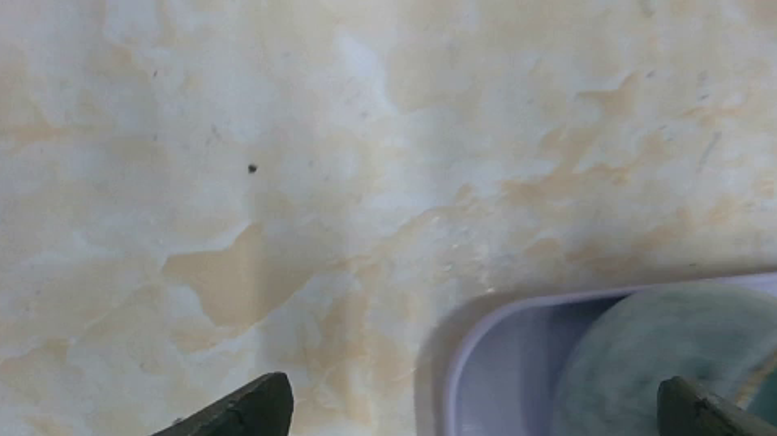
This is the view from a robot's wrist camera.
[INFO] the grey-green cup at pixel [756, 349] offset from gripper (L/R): Right by 7.3 centimetres
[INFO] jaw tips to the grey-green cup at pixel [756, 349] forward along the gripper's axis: 1.6 centimetres
